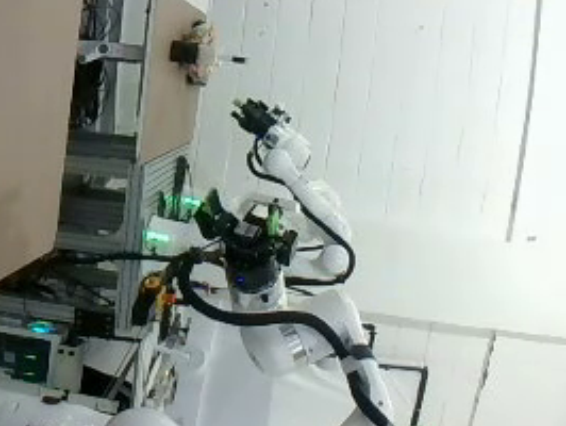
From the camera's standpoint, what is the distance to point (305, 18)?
452.0cm

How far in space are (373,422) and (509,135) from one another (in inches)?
146.23

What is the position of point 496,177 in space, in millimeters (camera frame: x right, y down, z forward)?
(1293, -217, 4521)

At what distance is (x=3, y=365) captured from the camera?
2900 mm

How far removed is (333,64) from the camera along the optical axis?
454.2cm

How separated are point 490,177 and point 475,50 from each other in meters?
0.761

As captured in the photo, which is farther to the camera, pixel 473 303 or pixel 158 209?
pixel 473 303

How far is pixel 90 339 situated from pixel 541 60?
10.185 ft

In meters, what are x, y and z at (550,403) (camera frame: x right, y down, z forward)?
(1.723, 1.171, 4.602)

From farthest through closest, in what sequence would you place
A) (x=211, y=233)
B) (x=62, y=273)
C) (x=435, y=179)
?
(x=435, y=179) → (x=62, y=273) → (x=211, y=233)

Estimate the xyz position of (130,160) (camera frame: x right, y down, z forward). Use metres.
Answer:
(-0.529, -0.186, 2.649)

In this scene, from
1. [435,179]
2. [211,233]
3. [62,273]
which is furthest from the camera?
[435,179]

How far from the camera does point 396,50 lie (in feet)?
14.771

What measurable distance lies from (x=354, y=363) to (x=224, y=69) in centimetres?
367.1

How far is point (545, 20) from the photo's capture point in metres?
4.410

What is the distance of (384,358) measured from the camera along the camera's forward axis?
473.1 centimetres

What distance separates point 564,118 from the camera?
4451 mm

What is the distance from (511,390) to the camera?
463.1cm

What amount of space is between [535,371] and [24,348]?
10.386ft

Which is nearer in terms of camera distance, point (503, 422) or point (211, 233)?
point (211, 233)

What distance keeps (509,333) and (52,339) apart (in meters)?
2.905

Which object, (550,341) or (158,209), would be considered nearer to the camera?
(158,209)

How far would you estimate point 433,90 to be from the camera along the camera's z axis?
4.507 m
